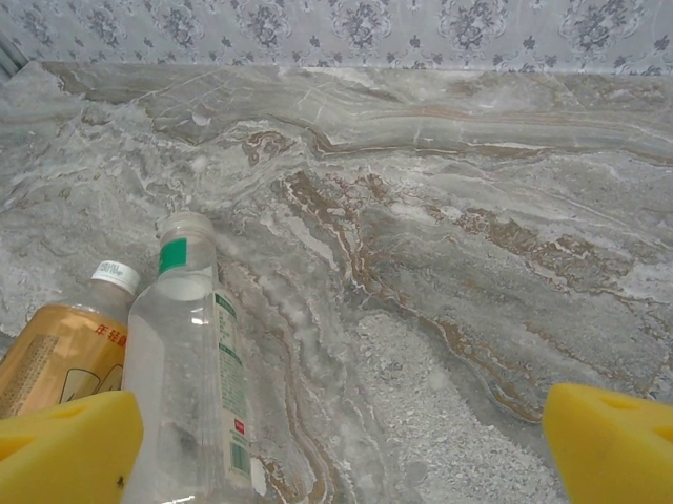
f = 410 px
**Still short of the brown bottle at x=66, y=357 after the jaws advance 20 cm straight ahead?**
No

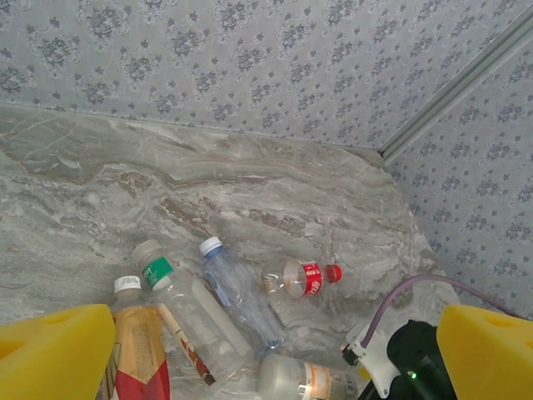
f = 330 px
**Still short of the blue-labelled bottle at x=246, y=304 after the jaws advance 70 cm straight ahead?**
No

